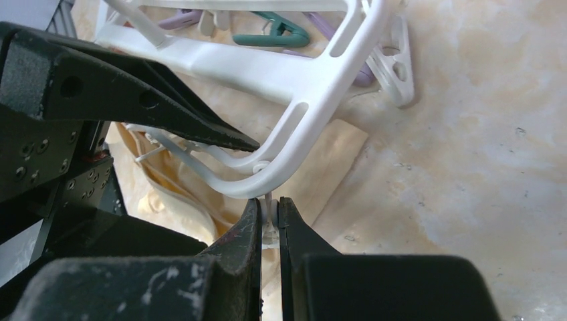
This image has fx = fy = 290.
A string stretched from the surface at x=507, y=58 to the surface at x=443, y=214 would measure 9 cm.
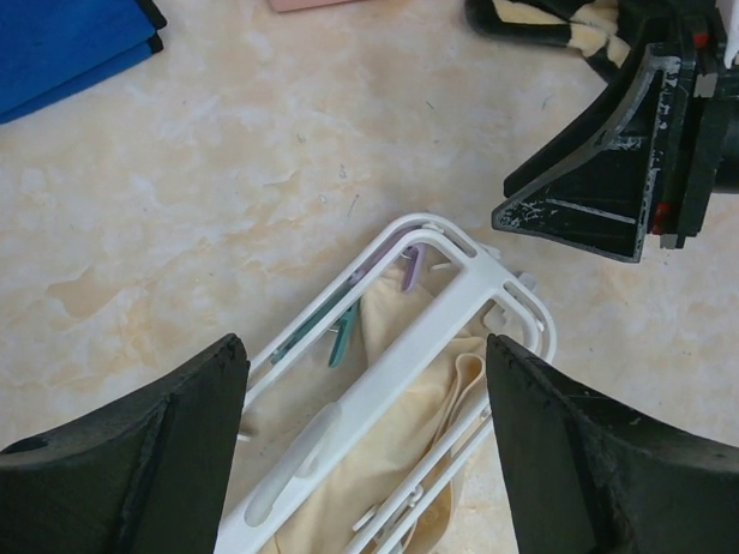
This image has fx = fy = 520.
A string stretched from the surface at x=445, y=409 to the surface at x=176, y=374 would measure 25 cm.
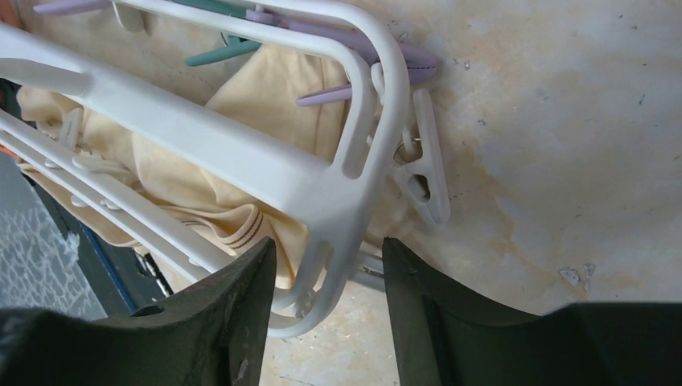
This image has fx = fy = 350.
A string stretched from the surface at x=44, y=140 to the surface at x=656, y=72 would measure 31 cm.
